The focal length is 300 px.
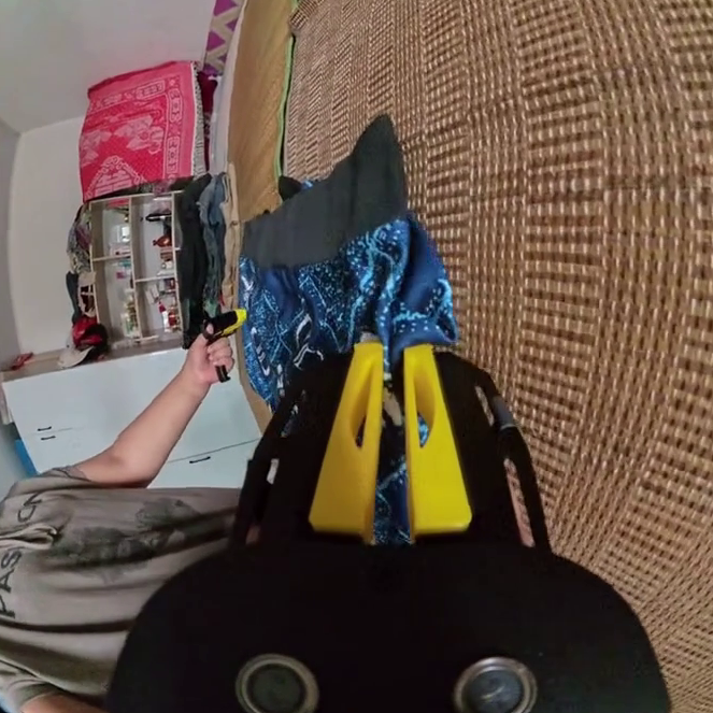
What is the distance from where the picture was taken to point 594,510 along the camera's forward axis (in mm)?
91

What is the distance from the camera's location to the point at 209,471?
7.353 ft

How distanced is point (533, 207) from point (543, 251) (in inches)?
0.72

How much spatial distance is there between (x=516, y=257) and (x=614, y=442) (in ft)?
0.273

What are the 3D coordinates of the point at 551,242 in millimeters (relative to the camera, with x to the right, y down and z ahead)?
(73, -43, 95)

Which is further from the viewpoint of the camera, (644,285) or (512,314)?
(512,314)

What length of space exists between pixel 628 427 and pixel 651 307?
0.043m

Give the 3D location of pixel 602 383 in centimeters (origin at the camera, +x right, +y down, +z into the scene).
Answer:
(8.7, 1.1, 8.7)

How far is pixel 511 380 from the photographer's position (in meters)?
0.126

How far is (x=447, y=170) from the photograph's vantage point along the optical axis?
0.133 m

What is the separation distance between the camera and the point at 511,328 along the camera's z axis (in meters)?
0.122

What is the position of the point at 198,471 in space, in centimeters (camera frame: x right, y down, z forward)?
(-126.9, 90.5, 219.7)

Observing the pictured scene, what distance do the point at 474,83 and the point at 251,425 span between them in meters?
2.466

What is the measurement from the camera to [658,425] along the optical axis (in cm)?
6.7

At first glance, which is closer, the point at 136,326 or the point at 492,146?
the point at 492,146

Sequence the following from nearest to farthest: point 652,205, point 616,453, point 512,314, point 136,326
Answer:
point 652,205
point 616,453
point 512,314
point 136,326

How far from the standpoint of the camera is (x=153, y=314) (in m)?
2.204

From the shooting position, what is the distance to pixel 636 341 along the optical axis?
0.237 feet

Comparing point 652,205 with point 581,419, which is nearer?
point 652,205

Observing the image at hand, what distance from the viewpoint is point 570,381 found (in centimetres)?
9.9

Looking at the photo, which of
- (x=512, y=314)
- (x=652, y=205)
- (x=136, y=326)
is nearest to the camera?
(x=652, y=205)
